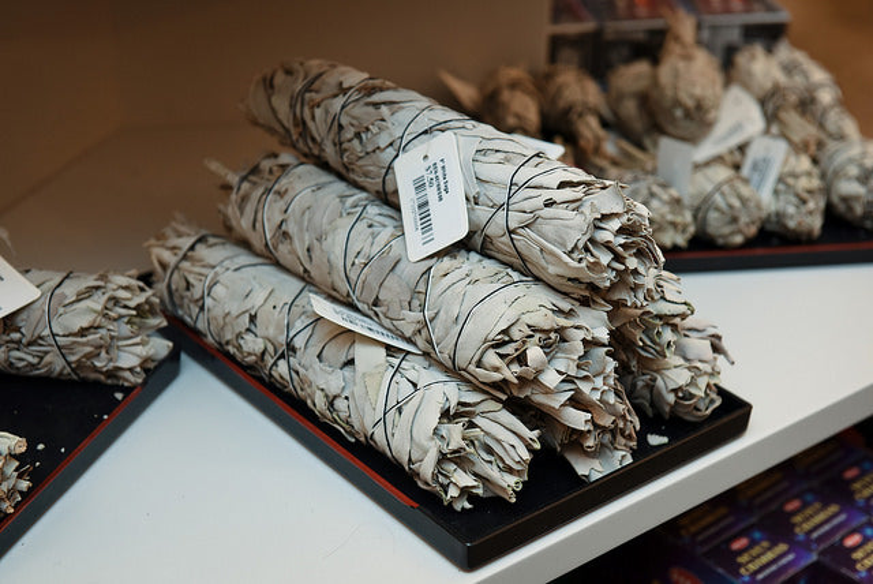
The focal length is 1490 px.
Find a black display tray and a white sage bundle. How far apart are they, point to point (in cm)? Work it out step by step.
Black display tray: at (490, 513), depth ≈ 56.2 cm
White sage bundle: at (442, 302), depth ≈ 56.5 cm
Gap in the image plane ≈ 8.2 cm
Depth gap = 56.5 - 56.2 = 0.3 cm
Total distance = √(gap in the image plane² + depth gap²) = √(8.2² + 0.3²) = 8.2 cm
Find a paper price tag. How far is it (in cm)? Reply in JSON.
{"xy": [431, 197], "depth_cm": 58.6}
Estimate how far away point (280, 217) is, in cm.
64.5
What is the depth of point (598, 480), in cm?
57.8
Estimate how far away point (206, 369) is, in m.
0.686
